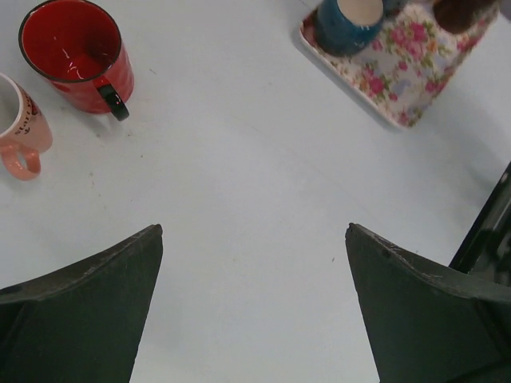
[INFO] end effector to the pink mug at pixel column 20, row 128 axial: 140 mm
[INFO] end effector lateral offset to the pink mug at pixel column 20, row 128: left 210 mm
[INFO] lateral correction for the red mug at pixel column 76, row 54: left 203 mm
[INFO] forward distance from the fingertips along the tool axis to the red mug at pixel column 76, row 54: 263 mm
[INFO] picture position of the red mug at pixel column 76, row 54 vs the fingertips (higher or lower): higher
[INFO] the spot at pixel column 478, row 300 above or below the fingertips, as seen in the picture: below
